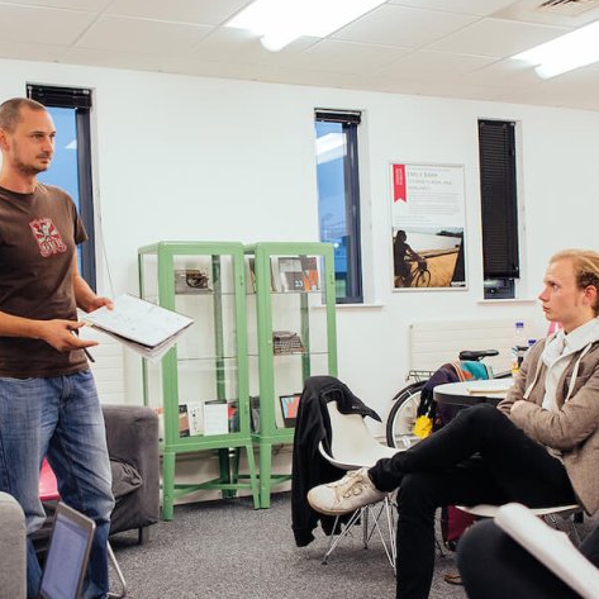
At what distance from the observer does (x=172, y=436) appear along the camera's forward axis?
510cm

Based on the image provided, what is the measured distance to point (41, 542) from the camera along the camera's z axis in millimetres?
3312

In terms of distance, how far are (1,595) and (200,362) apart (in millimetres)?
3600

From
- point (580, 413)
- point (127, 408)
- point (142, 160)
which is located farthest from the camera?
point (142, 160)

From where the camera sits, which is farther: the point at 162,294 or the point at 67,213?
the point at 162,294

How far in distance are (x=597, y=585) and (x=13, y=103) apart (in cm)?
231

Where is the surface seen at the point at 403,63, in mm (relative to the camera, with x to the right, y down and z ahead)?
(611, -1384, 5547)

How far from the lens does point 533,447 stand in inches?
103

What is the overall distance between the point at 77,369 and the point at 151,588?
3.88 ft

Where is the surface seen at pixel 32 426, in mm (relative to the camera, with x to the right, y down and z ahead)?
(-778, 369, 2714)

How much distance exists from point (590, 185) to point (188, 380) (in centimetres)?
343

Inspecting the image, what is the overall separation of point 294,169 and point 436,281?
4.11 ft

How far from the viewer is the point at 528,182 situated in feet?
21.8

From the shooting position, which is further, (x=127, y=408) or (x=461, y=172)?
(x=461, y=172)

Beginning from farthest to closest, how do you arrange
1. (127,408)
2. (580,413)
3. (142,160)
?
1. (142,160)
2. (127,408)
3. (580,413)

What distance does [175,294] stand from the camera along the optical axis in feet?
17.3

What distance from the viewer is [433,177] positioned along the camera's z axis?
6.30 metres

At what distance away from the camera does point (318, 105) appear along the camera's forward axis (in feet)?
19.6

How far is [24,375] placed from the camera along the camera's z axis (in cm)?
274

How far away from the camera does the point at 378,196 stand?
6.12 m

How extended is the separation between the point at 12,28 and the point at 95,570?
115 inches

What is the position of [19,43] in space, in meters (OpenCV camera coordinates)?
(-1.45, -1.32, 4.90)

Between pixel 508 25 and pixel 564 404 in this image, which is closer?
pixel 564 404
